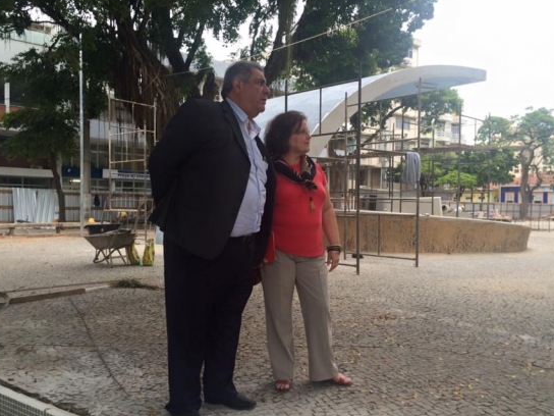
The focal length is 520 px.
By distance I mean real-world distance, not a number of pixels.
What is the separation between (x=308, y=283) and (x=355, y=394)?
72 centimetres

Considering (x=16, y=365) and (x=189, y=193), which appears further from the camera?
(x=16, y=365)

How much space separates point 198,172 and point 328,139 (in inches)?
370

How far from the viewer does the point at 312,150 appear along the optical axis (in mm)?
12208

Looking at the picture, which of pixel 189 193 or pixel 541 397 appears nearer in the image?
pixel 189 193

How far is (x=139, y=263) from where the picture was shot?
9.77m

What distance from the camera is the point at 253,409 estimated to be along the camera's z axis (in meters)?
2.90

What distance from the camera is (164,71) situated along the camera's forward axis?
16.9m

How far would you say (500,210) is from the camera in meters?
41.9

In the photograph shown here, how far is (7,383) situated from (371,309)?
3.65 m

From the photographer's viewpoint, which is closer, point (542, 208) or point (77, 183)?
point (77, 183)

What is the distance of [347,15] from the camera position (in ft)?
42.9

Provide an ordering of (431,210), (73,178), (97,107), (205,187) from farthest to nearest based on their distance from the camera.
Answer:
(73,178), (97,107), (431,210), (205,187)

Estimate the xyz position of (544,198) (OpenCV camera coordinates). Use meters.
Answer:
(33.00, -1.19, 65.22)

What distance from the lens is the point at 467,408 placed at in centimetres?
298

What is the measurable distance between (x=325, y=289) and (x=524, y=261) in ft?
30.6

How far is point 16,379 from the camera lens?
10.8 ft

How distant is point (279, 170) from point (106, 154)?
31188 mm

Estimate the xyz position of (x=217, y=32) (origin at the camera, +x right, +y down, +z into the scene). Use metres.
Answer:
(-1.11, -3.27, 9.72)

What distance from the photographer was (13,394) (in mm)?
2959

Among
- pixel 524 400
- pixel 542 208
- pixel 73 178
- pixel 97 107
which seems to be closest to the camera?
pixel 524 400

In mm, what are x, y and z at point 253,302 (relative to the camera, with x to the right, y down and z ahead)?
(-273, 1073, 5954)

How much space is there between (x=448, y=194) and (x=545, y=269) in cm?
2354
